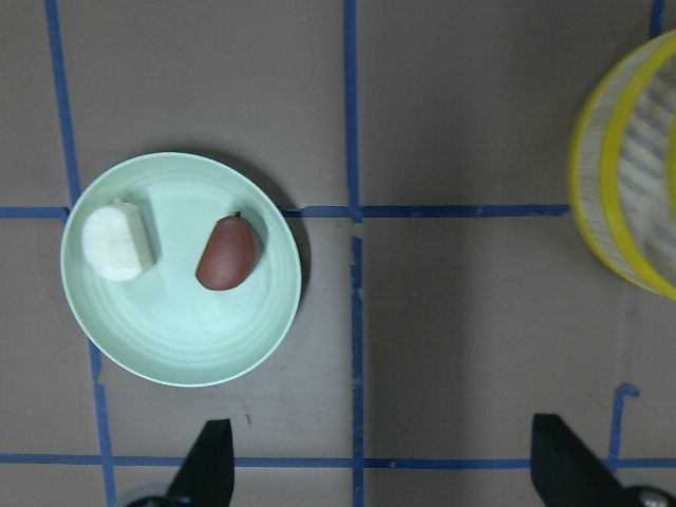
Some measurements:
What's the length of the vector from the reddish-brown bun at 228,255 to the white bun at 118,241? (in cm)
9.3
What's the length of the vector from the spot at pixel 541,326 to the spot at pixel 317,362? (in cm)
20.9
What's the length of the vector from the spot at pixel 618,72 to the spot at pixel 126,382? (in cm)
50.6
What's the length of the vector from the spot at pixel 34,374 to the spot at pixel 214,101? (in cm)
31.6
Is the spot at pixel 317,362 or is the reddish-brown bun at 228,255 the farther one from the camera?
spot at pixel 317,362
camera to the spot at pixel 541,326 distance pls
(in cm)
45.1
